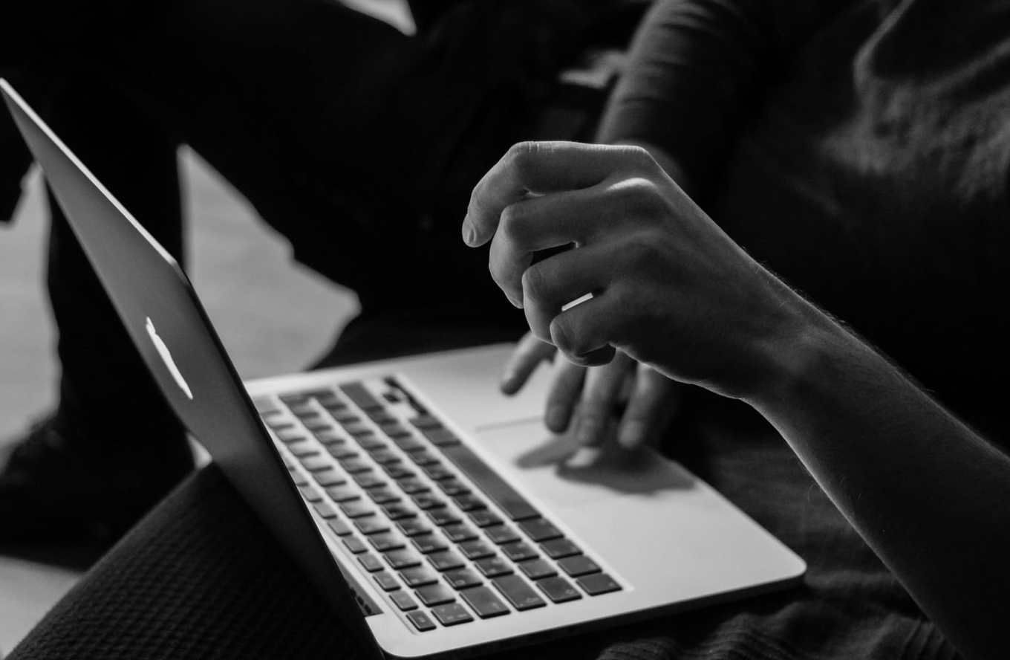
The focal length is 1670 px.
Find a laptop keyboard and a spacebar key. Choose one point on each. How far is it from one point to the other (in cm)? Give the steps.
Laptop keyboard: at (425, 508), depth ≈ 85.1 cm
Spacebar key: at (490, 482), depth ≈ 88.3 cm
Difference across the image ≈ 3.4 cm
Depth difference = 88.3 − 85.1 = 3.2 cm
Straight-line distance = √(difference across the image² + depth difference²) = √(3.4² + 3.2²) = 4.7 cm
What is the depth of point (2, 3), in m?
1.12
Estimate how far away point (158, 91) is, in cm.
117.8
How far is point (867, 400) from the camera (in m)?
0.72
